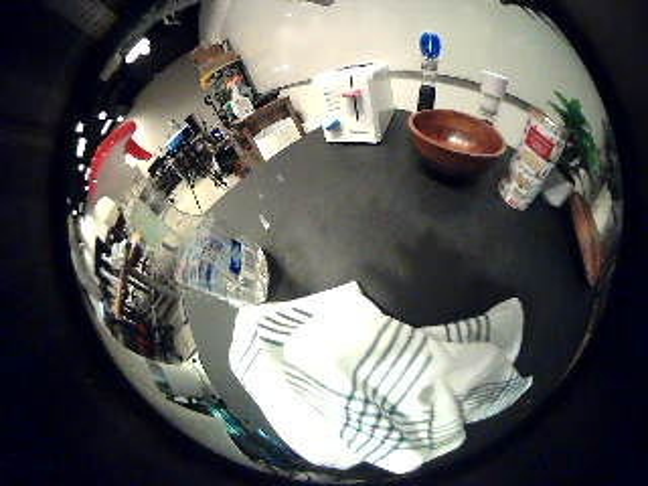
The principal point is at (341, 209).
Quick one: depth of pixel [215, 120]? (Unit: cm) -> 302.5
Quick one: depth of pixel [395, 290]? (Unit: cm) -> 16.9
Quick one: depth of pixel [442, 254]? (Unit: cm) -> 18.2
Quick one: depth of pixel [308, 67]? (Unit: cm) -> 69.2
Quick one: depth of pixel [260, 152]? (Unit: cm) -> 96.7
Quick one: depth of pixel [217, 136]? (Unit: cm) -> 327.7
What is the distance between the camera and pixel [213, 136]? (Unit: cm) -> 318.4
